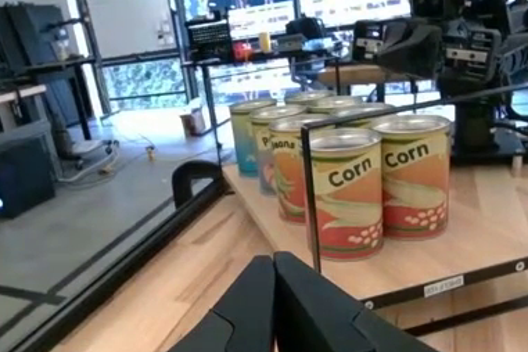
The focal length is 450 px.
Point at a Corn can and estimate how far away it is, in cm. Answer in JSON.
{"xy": [284, 128], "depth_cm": 44.7}
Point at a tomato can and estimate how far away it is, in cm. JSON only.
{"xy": [241, 108], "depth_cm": 59.2}
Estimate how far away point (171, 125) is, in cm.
488.8
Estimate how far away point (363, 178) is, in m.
0.357
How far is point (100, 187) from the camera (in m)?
3.533
